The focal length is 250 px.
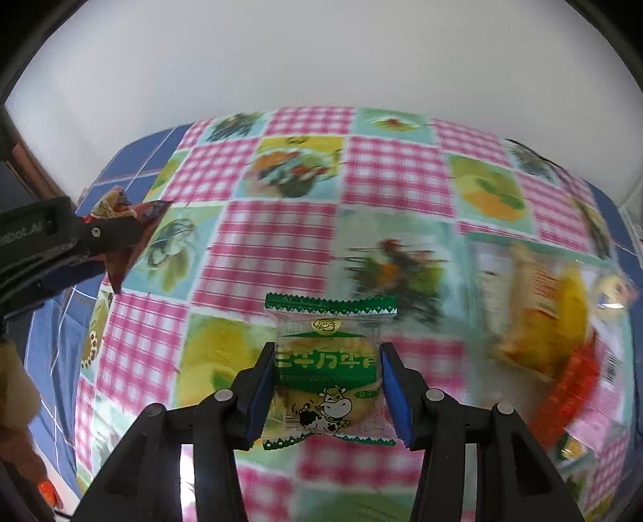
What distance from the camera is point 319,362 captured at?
0.099 metres

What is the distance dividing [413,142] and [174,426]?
1.173ft

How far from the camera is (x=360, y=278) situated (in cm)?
20.7

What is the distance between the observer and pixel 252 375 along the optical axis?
8.6cm

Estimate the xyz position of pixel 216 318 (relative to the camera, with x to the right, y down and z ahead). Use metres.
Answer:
(-0.095, 0.031, 0.199)

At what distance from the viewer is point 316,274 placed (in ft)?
0.691

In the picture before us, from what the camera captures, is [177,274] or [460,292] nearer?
[460,292]

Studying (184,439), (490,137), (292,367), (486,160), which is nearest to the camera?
(184,439)

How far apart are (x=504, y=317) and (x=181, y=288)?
0.305m

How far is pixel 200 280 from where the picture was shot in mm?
216

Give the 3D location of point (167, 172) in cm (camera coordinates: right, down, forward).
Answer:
(-24.6, -17.2, 29.8)

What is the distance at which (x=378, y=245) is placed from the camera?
0.720ft

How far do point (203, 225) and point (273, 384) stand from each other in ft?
0.696

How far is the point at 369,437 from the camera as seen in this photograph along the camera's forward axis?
0.296 ft

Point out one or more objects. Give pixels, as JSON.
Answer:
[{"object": "clear biscuit wrapper", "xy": [328, 370]}]

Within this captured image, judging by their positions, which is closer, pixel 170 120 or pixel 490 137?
pixel 490 137

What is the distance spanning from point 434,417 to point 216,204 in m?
0.279

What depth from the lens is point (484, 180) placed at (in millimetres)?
244
